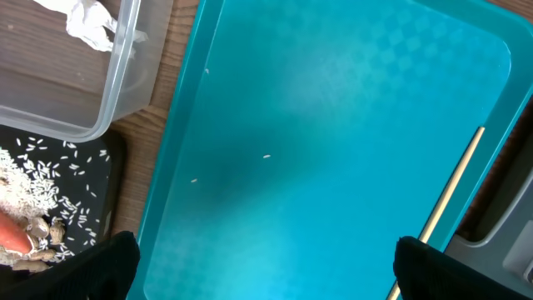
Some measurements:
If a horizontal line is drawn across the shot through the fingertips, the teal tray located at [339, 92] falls above it.
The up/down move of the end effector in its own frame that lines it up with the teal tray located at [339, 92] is 1.0 cm up.
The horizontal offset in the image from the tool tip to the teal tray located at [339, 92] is 6.8 cm right.
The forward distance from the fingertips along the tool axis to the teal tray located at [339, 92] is 17.9 cm.
